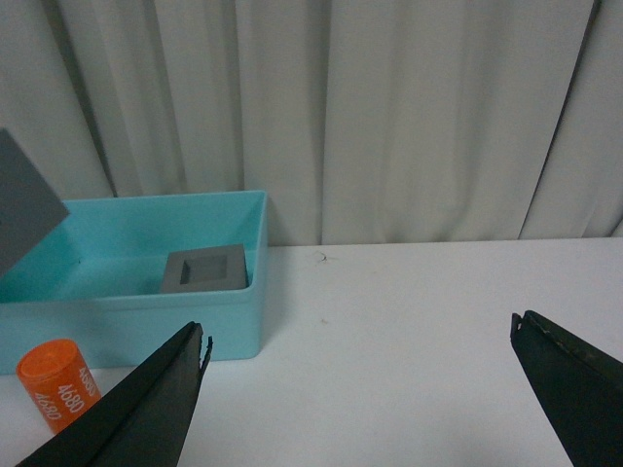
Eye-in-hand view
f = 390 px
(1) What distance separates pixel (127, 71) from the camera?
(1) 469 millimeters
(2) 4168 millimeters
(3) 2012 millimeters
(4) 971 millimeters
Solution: 1
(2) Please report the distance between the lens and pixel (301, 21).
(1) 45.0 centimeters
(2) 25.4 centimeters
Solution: 1
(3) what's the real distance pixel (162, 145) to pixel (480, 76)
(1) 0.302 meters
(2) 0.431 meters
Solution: 2
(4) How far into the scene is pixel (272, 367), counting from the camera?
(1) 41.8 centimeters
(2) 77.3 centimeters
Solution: 1
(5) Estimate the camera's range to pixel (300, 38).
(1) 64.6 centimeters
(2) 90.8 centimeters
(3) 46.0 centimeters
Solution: 3
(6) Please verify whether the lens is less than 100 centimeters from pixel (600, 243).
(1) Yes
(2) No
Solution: 1
